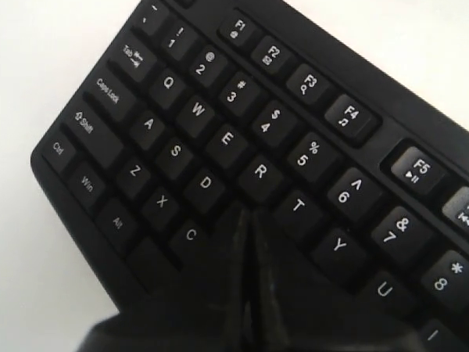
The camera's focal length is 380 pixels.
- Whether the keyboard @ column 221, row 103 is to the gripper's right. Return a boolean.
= False
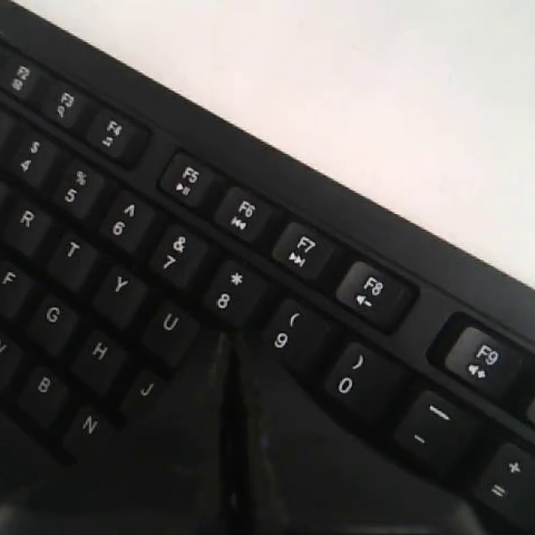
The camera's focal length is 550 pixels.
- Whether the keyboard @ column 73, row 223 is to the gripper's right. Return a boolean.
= False
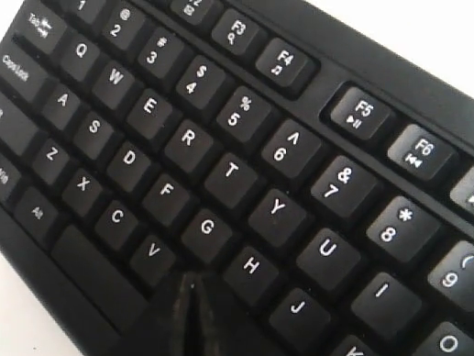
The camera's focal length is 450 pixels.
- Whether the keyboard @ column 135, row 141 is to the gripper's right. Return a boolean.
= False
